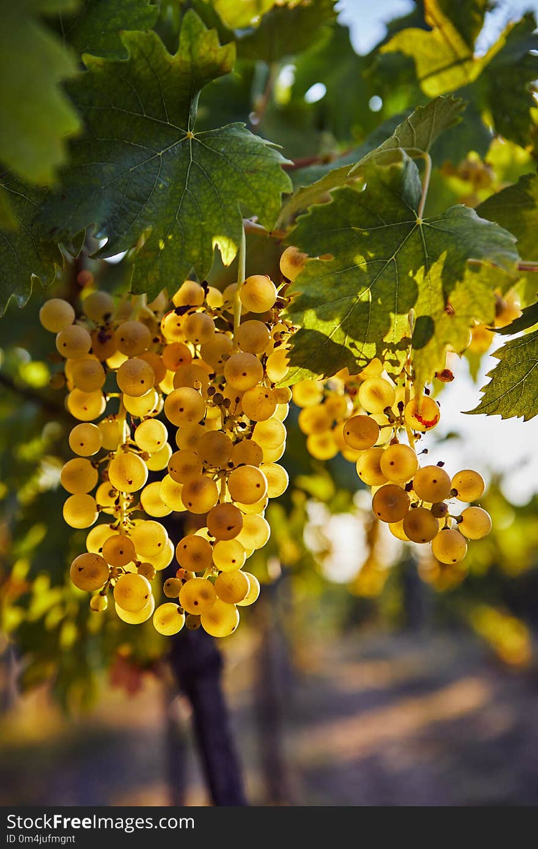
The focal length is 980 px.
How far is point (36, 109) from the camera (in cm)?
30.5
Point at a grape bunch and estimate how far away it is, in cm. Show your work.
Pixel: (208, 453)
Opposite edges: (167, 634), (187, 280)
Size in pixels = √((187 − 167)² + (634 − 280)²) = 355 px
Actual size ≈ 16.3 cm
Distance from the camera = focal length × actual size / size in pixels = 980 × 16.3 / 355 = 45.0 cm
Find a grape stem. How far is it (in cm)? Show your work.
Pixel: (239, 281)
Opposite edges: (235, 344), (244, 228)
Size in pixels = √((244 − 235)² + (344 − 228)²) = 116 px
Actual size ≈ 5.4 cm
Distance from the camera = focal length × actual size / size in pixels = 980 × 5.4 / 116 = 45.6 cm
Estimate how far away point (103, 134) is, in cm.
45.0
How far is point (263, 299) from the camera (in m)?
0.437
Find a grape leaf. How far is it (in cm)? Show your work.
Pixel: (161, 161)
Opposite edges: (151, 32), (172, 289)
Size in pixels = √((172 − 151)² + (289 − 32)²) = 258 px
Actual size ≈ 12.0 cm
Distance from the camera = focal length × actual size / size in pixels = 980 × 12.0 / 258 = 45.6 cm
